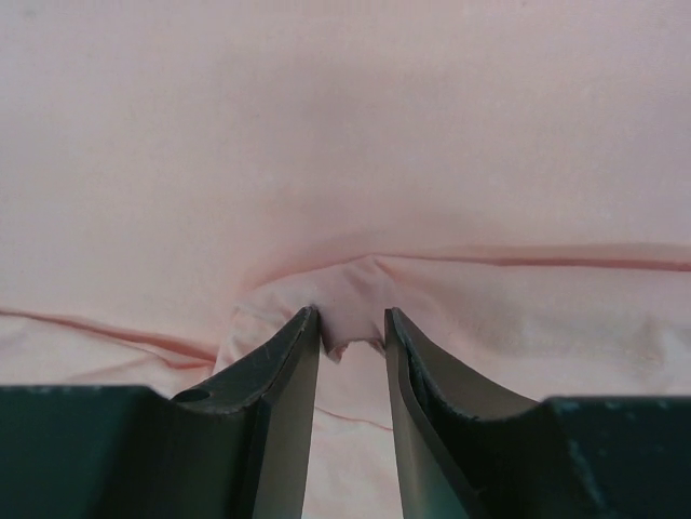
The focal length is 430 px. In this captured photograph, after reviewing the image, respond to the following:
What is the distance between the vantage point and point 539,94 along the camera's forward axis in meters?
0.151

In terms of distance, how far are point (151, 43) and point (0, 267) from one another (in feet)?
0.424

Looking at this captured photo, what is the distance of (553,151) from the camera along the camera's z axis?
15.7 cm

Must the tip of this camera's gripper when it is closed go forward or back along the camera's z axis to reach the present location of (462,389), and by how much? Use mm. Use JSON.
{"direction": "back", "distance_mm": 72}

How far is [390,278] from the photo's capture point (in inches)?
6.91

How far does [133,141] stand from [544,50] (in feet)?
0.525

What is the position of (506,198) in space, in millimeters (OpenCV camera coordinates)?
(59, -26, 164)

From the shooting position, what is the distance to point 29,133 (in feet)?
0.572

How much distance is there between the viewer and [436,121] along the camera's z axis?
158 mm

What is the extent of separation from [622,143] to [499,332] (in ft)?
0.285

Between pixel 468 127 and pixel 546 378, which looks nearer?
pixel 468 127

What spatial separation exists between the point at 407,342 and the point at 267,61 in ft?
0.382

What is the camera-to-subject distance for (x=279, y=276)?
18.4 cm

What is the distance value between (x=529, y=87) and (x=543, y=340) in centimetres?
10.3

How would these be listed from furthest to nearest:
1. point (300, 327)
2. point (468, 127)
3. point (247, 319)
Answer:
point (247, 319) > point (468, 127) > point (300, 327)

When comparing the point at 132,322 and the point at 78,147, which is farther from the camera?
the point at 132,322

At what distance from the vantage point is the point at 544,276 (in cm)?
17.3

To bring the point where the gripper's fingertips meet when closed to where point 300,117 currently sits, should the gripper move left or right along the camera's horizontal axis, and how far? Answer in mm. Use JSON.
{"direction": "left", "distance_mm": 19}

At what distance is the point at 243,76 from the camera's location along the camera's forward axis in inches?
6.26

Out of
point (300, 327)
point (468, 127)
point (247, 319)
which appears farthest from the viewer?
point (247, 319)

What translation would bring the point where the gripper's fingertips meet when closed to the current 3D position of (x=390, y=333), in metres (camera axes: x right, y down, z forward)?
(0.012, 0.002, -0.022)

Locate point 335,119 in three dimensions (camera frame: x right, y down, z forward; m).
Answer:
(-0.007, -0.056, 0.161)

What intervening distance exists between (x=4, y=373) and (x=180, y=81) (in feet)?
0.586

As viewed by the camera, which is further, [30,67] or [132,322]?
[132,322]

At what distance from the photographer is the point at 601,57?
14.5 centimetres

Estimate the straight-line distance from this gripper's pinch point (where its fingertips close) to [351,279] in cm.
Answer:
2.6

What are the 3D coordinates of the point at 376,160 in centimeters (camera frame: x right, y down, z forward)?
(0.9, -4.1, 16.5)
